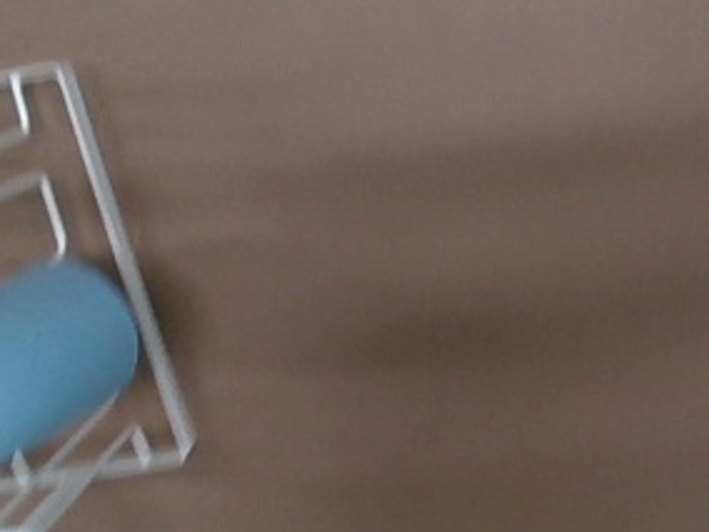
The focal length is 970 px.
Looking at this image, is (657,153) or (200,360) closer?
(657,153)

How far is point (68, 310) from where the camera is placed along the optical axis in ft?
1.623

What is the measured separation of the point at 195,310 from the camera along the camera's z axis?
542mm

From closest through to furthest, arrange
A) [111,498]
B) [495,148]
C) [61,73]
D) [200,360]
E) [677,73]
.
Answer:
1. [677,73]
2. [495,148]
3. [61,73]
4. [200,360]
5. [111,498]

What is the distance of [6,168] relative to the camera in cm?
53.5

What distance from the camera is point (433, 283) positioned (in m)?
0.508

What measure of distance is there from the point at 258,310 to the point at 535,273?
0.497 feet

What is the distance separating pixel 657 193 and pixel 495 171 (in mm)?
82

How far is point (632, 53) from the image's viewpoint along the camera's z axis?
0.447 m

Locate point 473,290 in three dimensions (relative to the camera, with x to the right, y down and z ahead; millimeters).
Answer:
(63, 13, 505)

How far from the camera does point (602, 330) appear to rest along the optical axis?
0.498m

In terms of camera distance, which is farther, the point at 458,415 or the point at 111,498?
the point at 111,498

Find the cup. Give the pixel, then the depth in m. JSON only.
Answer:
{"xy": [3, 370], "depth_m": 0.442}

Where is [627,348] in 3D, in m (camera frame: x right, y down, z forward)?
(0.145, 0.044, 0.498)

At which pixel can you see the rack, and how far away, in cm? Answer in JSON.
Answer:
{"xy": [101, 191], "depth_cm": 52.7}

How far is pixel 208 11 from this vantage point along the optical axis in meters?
0.484

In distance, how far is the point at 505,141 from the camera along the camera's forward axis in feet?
1.557

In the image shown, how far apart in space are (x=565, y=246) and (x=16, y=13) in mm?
297

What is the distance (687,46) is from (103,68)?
287 mm
